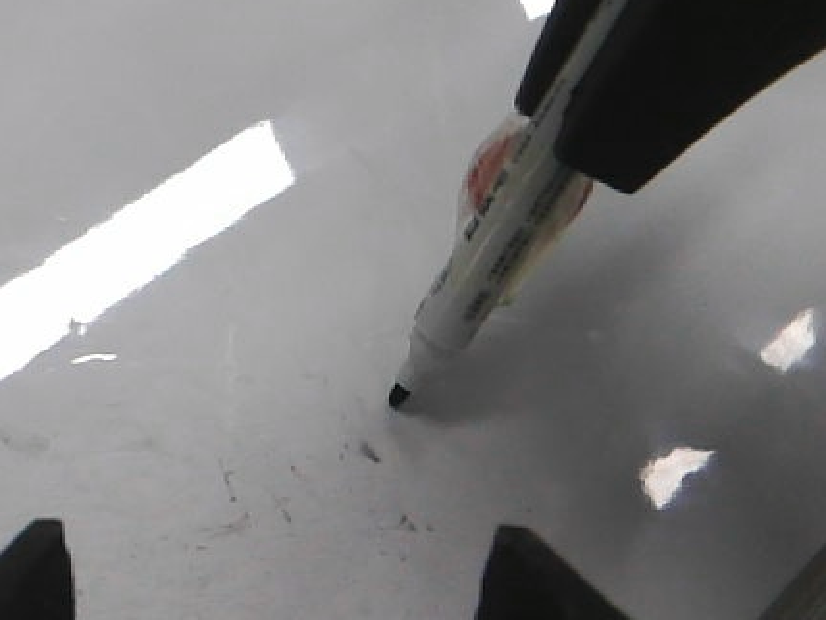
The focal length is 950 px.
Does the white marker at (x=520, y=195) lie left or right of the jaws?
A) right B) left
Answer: A
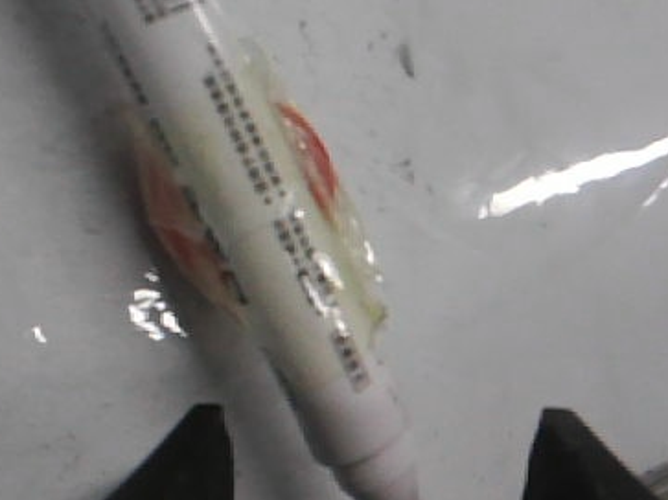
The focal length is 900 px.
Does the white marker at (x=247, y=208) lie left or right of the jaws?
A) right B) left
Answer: B
